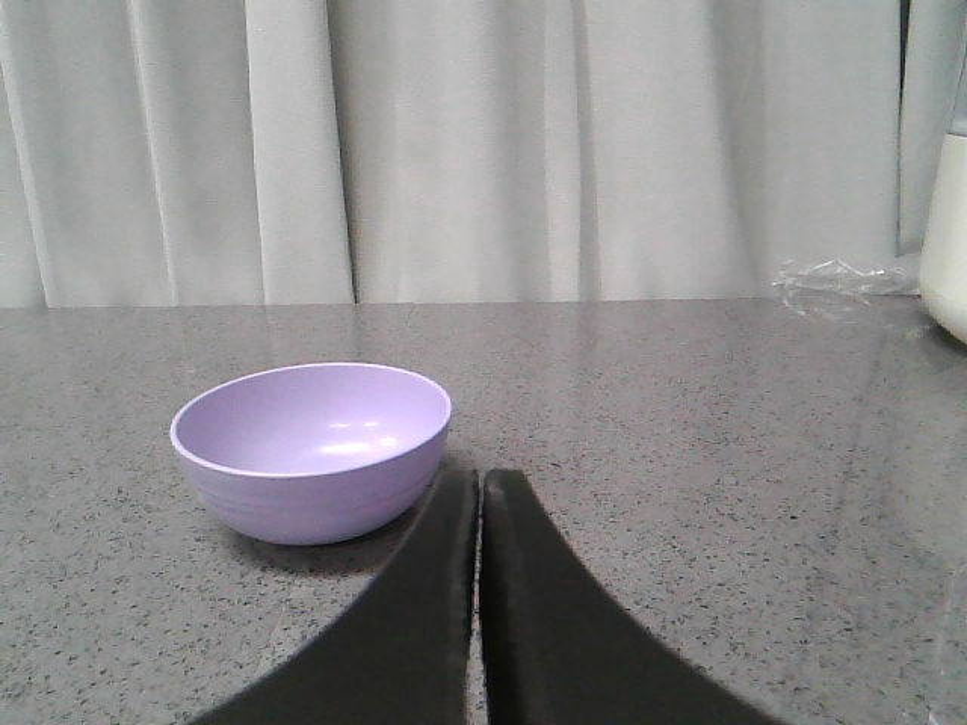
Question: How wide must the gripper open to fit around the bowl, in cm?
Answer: 11.3

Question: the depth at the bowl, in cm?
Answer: 41.1

